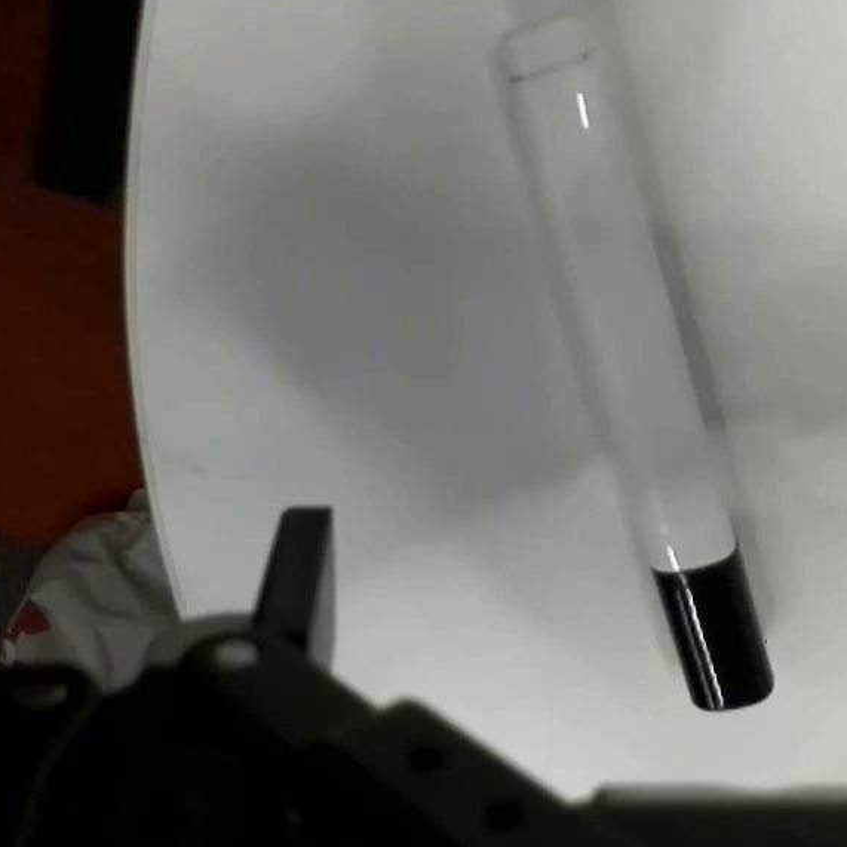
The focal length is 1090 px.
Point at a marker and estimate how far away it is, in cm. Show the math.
Location: (605, 269)
Edges: (531, 26), (735, 707)
Span in pixels = √((735 - 531)² + (707 - 26)²) = 711 px
Real span ≈ 12.7 cm
Depth = focal length × real span / span in pixels = 1090 × 12.7 / 711 = 19.5 cm
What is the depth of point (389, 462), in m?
0.23
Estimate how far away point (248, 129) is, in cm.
20.1
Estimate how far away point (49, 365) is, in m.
1.04
